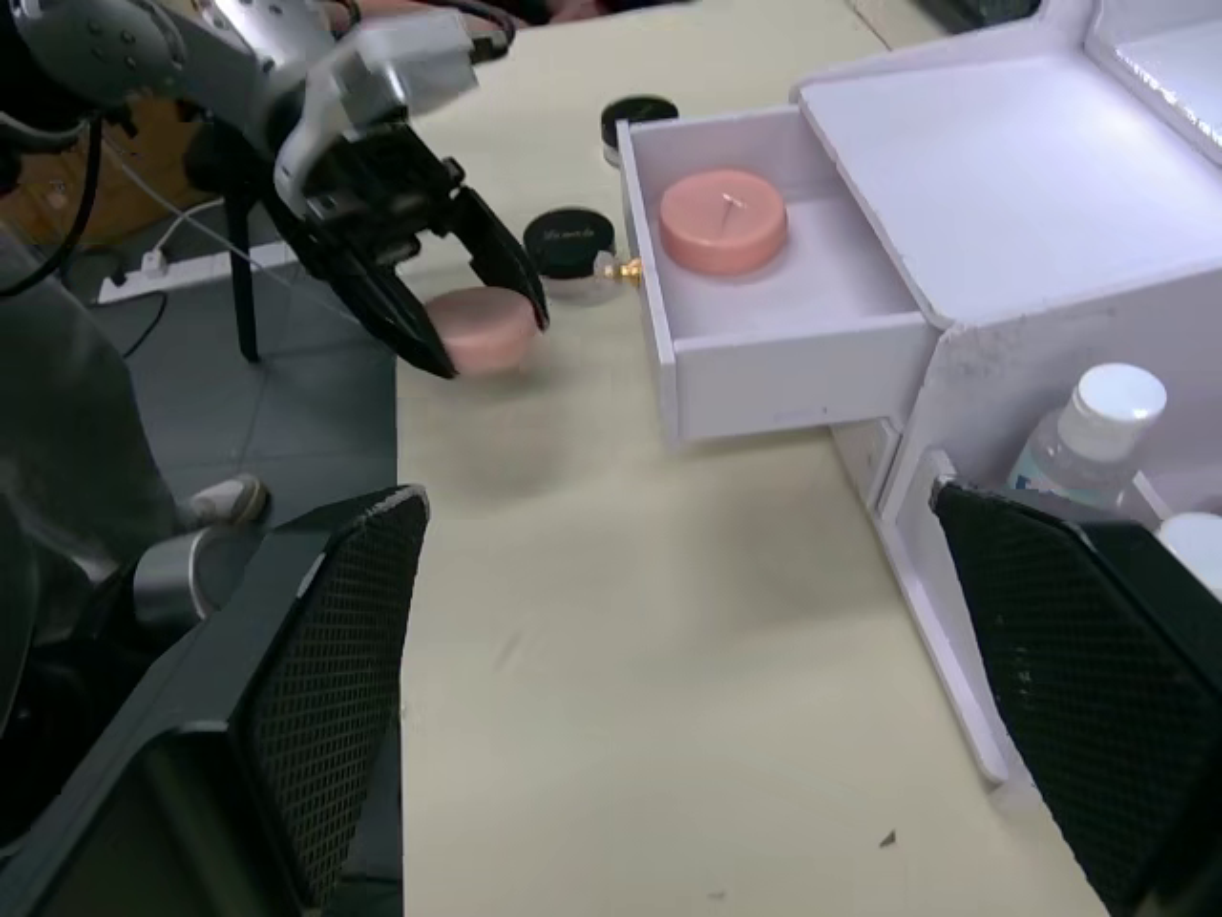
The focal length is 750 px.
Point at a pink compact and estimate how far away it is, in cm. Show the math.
Position in the image: (722, 214)
Opposite edges: (661, 222), (785, 222)
Apparent size = 785 - 661 = 124 px
Real size ~ 5.1 cm
Depth = focal length * real size / apparent size = 750 * 5.1 / 124 = 30.8 cm
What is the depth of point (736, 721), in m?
0.273
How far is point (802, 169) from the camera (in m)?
0.331
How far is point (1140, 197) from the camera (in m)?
0.254
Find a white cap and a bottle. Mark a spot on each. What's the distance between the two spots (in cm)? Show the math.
White cap: pixel (1117, 402), depth ~ 20.6 cm
Bottle: pixel (1079, 449), depth ~ 21.7 cm
Difference in the image plane ~ 1.4 cm
Depth difference = 21.7 - 20.6 = 1.1 cm
Straight-line distance = sqrt(difference in the image plane**2 + depth difference**2) = sqrt(1.4**2 + 1.1**2) = 1.8 cm
